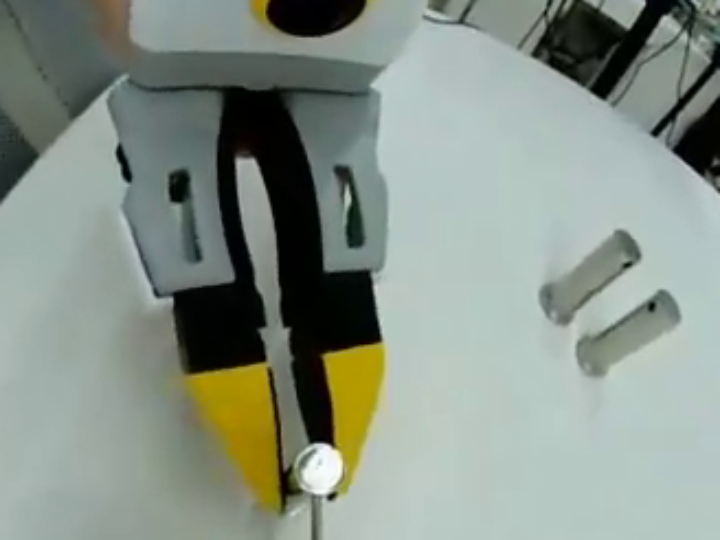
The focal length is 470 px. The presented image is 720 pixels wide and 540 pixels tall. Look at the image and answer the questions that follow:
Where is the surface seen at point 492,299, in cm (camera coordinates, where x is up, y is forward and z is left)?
(-1.4, 24.2, -7.1)

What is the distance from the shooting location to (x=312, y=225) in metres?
0.14

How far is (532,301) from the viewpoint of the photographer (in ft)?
0.82

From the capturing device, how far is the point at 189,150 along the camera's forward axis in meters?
0.12

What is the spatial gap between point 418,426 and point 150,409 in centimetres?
11.1

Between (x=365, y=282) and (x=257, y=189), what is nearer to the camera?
(x=365, y=282)

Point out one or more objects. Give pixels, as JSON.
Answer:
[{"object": "thin cotter pin", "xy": [317, 525]}]

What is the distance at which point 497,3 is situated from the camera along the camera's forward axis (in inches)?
65.56

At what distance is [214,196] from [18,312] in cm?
12.1

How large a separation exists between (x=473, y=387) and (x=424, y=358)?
2.7 centimetres

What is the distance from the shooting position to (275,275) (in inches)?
8.28

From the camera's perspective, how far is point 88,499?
13.3cm

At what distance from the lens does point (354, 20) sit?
10.2cm

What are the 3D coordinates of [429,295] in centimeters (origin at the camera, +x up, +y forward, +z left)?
(-1.2, 23.0, -3.4)

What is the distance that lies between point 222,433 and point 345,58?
107 millimetres

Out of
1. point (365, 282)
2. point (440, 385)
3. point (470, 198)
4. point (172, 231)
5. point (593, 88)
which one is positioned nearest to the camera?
point (172, 231)

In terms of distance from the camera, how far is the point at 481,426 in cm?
19.9

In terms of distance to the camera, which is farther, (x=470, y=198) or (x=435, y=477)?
(x=470, y=198)
